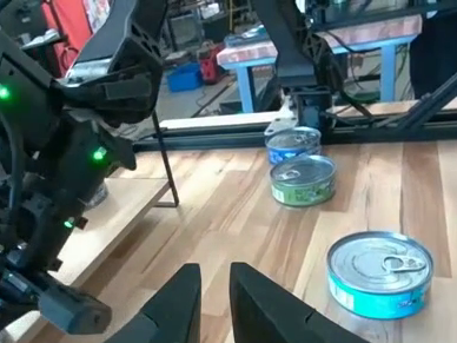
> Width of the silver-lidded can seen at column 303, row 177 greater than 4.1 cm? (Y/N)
Y
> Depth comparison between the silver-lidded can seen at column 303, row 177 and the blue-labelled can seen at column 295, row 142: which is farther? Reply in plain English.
I'd go with the blue-labelled can.
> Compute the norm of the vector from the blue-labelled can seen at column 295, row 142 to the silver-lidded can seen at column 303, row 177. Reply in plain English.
My estimate is 12.0 cm.
